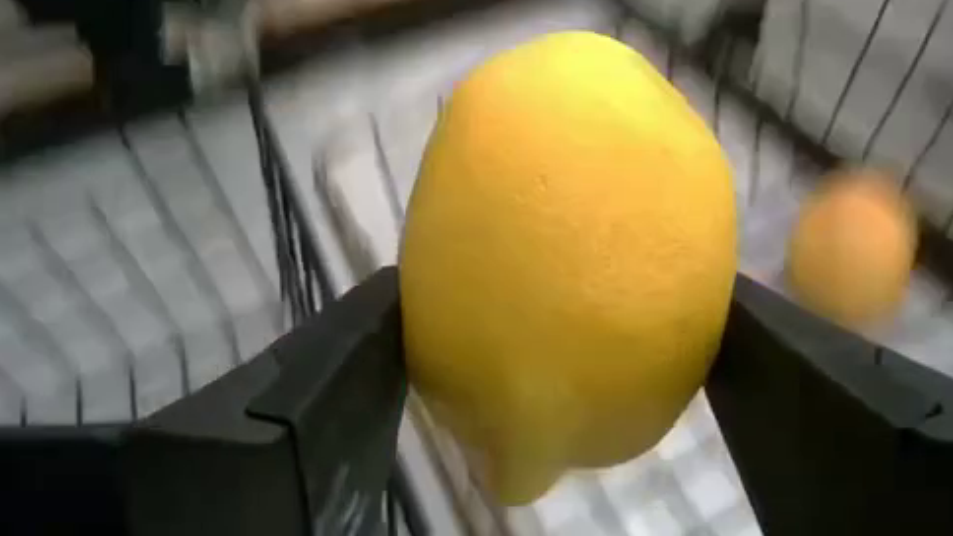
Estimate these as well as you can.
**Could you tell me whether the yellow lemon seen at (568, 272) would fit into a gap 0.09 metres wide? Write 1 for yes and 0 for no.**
1

